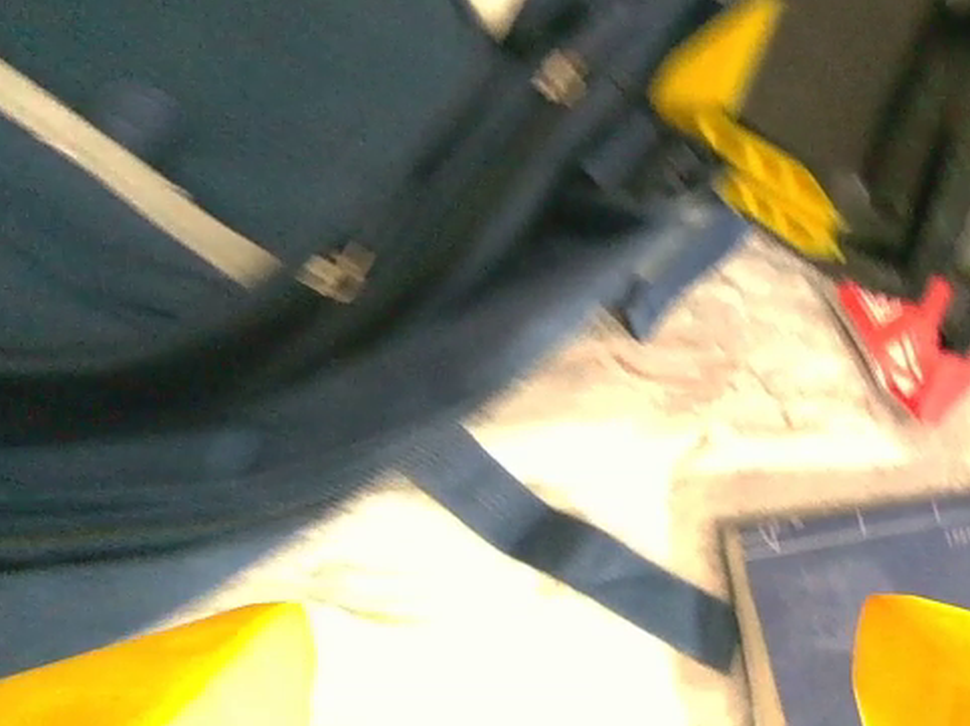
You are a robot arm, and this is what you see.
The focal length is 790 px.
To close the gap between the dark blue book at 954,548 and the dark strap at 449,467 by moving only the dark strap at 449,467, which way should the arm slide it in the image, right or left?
Right
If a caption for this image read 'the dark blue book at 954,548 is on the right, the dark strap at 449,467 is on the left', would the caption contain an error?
No
